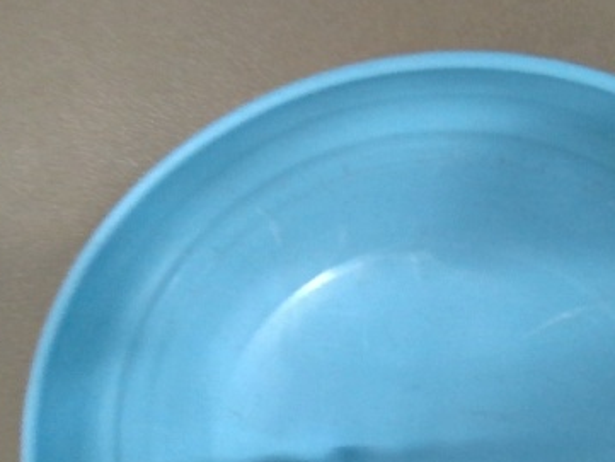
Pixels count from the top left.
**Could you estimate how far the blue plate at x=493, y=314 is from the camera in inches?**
About 6 inches

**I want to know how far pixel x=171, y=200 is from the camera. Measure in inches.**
About 6 inches

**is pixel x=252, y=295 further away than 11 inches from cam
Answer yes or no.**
No

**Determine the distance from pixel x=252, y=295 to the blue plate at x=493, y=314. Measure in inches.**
About 2 inches

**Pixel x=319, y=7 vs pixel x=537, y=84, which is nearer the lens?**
Pixel x=537, y=84

